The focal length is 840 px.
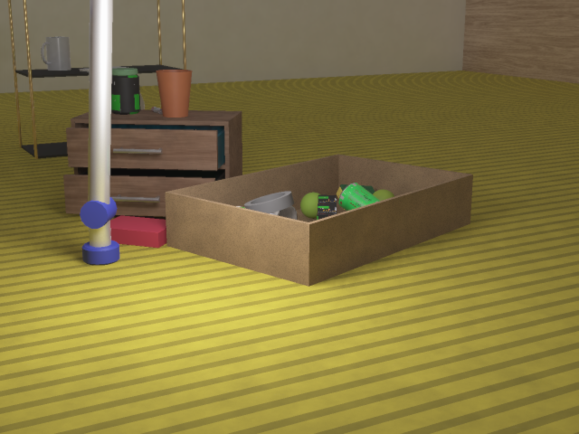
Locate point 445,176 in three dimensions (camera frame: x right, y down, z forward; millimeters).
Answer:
(374, -96, 2015)

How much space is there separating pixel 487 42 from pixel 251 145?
11.351ft

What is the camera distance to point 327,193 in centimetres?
220.6

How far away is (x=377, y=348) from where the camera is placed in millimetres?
1290

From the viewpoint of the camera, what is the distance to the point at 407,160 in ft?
9.145

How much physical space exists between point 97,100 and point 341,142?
1622mm

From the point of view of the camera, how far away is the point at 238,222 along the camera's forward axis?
5.446 feet

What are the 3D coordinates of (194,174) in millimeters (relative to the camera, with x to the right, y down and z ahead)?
(-246, -109, 2191)

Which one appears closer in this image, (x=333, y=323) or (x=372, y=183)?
(x=333, y=323)

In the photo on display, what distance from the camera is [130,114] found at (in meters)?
2.183

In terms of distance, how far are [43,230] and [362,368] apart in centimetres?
100.8

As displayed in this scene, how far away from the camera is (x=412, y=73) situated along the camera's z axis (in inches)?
236.42

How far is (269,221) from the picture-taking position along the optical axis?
1603 millimetres

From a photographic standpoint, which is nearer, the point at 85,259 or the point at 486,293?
the point at 486,293

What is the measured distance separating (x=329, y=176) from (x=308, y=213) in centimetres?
22.0

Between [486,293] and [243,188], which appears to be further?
[243,188]

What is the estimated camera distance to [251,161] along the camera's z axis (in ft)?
9.083

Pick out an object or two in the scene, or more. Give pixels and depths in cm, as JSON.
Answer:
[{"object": "jar", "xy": [125, 91], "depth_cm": 215.8}, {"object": "box", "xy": [138, 231], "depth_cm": 181.2}]
